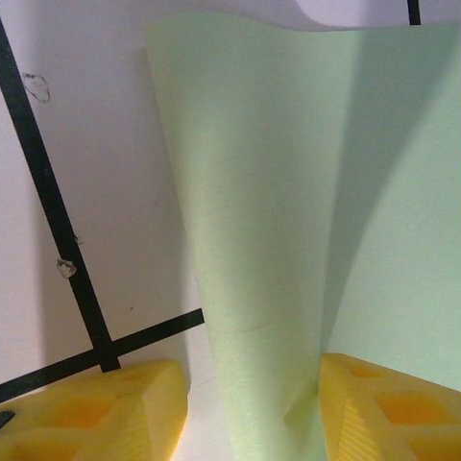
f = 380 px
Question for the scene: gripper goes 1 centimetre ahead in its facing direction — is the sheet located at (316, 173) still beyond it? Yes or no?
yes
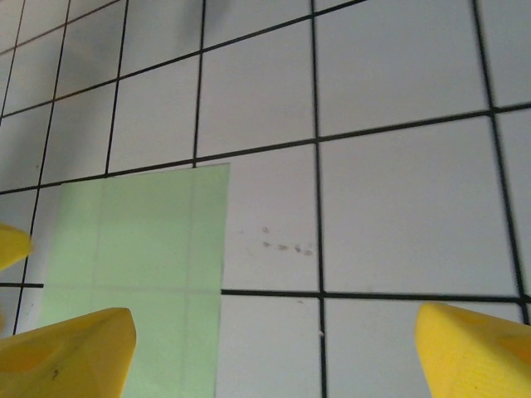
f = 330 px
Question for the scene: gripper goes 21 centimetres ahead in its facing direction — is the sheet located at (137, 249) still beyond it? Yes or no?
no
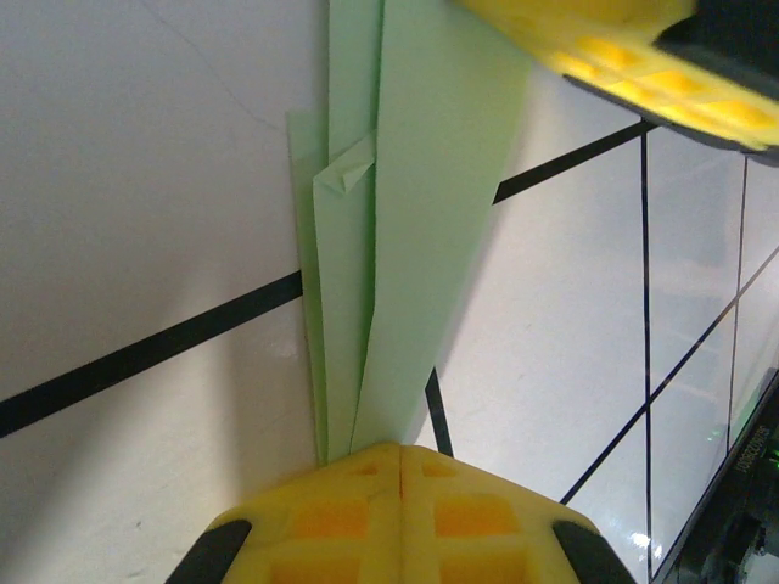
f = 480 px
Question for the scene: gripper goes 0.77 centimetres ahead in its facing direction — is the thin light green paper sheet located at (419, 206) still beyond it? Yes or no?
yes
